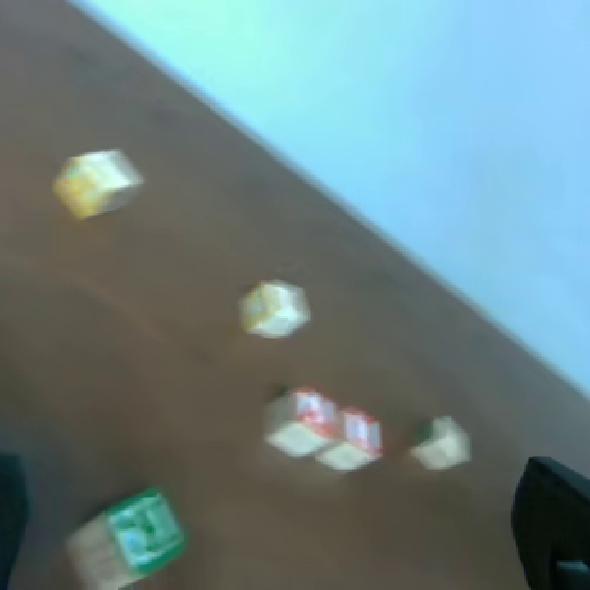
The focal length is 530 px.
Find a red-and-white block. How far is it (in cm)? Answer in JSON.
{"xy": [354, 449], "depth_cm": 36.6}
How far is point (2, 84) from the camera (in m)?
0.359
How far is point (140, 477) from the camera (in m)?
0.269
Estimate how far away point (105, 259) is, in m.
0.336
